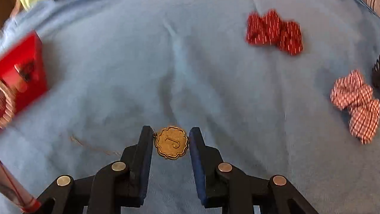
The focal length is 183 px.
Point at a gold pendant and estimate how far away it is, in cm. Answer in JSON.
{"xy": [171, 142], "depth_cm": 11.6}
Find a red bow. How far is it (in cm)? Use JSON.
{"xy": [273, 32], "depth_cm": 21.1}
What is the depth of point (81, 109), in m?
0.23
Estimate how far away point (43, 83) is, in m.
0.26
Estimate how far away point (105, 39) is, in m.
0.33
